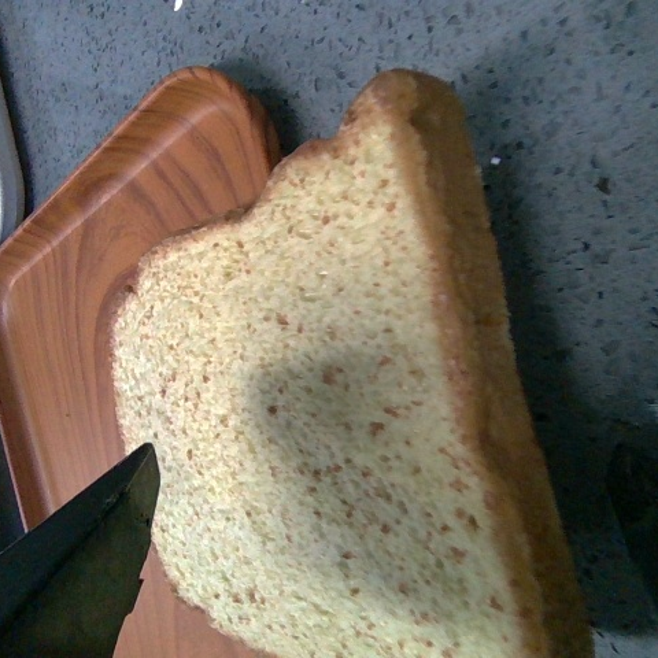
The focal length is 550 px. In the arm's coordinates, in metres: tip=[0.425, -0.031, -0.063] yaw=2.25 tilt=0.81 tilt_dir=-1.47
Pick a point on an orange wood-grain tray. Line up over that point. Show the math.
Orange wood-grain tray: pixel (193, 154)
Where the gripper would land: (369, 458)
Gap right in the picture ≈ -0.084 m
Gap up in the picture ≈ 0.068 m
Picture right, in the arm's axes = (cos(yaw), sin(yaw)) = (cos(2.25), sin(2.25)) = (-0.628, 0.778)
Picture up, in the arm's axes = (-sin(yaw), cos(yaw)) = (-0.778, -0.628)
Move = gap right · picture right + gap up · picture up = -0.084 · (-0.628, 0.778) + 0.068 · (-0.778, -0.628) = (0.000, -0.108) m
New position = tip + move = (0.425, -0.031) + (0.000, -0.108) = (0.425, -0.139) m
Distance to move = √(0.000² + (-0.108)²) = 0.108 m
Lined up already (within 0.02 m)? 0.108 ≥ 0.02, so no
